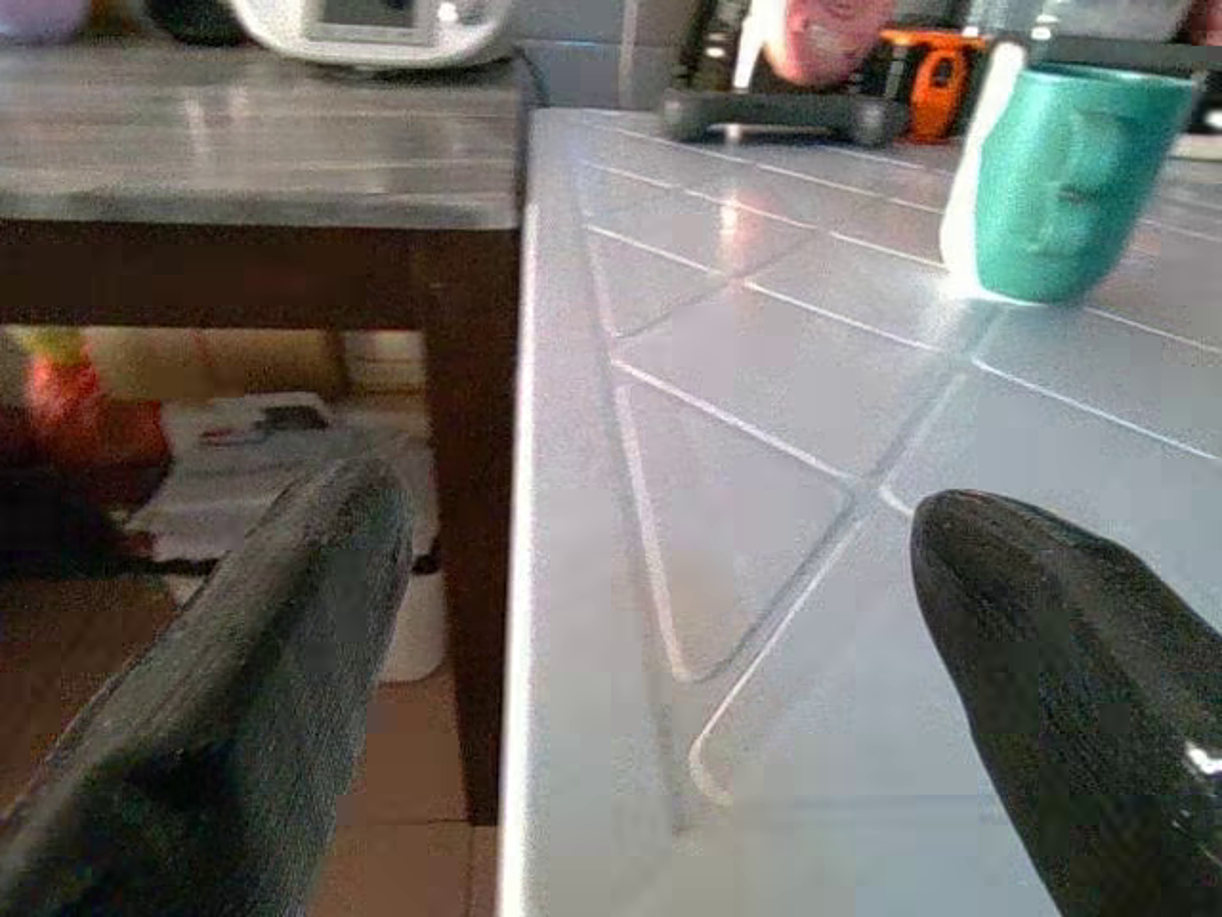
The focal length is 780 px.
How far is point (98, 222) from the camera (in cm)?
41.8
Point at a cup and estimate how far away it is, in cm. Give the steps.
Location: (1066, 144)
Edge pixels: (964, 144), (1141, 203)
Size in pixels = sqrt((1141 - 964)^2 + (203 - 144)^2) = 187 px
Physical size ≈ 7.4 cm
Depth = focal length * physical size / size in pixels = 780 * 7.4 / 187 = 30.9 cm
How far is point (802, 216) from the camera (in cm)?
43.8
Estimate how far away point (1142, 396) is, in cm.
26.8
